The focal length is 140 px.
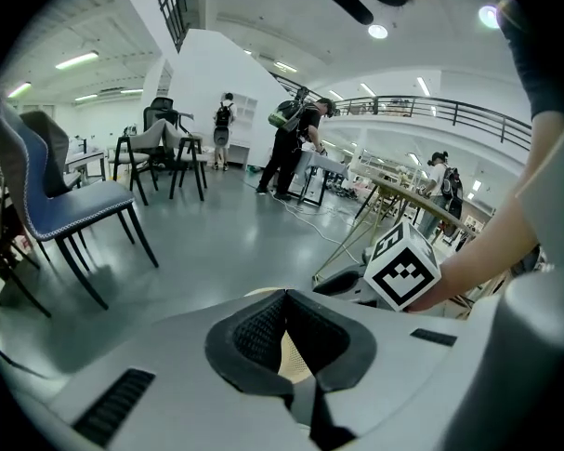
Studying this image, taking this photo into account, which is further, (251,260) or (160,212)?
(160,212)

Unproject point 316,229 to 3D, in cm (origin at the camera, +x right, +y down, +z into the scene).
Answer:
(38.7, 4.3, 155.8)

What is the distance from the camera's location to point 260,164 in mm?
4090

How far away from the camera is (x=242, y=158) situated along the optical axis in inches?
149.51

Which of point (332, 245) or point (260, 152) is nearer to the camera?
point (332, 245)

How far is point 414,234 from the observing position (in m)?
0.128

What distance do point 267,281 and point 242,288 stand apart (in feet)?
0.503

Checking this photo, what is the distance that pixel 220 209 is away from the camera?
1.392 meters

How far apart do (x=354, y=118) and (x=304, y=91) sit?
2493 millimetres

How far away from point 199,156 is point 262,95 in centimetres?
327.4

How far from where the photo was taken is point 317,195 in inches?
117.59

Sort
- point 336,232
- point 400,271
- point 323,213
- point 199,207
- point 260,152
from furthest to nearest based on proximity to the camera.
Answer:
point 260,152, point 323,213, point 336,232, point 199,207, point 400,271

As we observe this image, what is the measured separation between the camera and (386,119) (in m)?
3.158

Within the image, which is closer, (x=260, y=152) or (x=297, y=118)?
(x=297, y=118)

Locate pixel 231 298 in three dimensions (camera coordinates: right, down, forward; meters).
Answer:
(-0.251, 0.367, 0.640)

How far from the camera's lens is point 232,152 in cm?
359.8

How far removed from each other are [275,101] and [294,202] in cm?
336.4

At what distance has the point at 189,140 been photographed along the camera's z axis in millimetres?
1069

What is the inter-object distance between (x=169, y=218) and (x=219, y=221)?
1.443 ft

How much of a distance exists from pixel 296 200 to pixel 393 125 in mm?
4241

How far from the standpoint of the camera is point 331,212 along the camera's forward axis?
7.404ft

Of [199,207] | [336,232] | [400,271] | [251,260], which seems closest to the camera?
[400,271]

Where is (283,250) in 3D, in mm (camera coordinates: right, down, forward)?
(14, 196, 1088)
